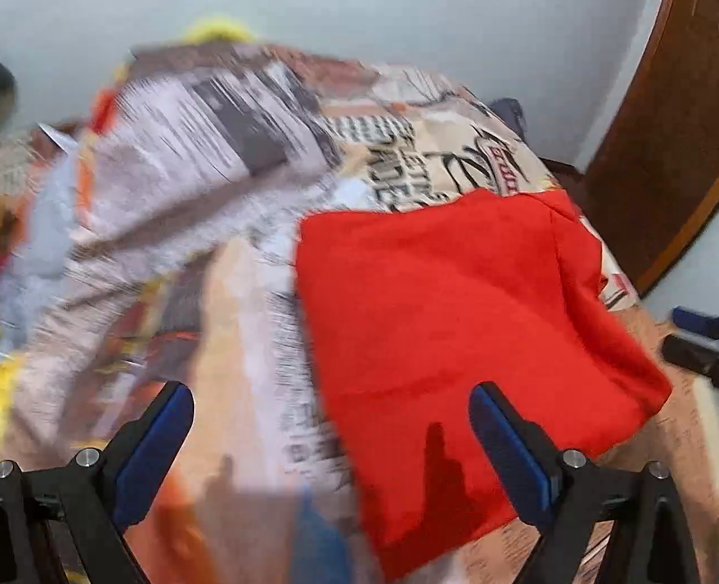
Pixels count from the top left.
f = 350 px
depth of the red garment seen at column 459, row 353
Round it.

18 cm or so.

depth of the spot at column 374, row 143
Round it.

42 cm or so.

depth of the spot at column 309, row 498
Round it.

19 cm or so.

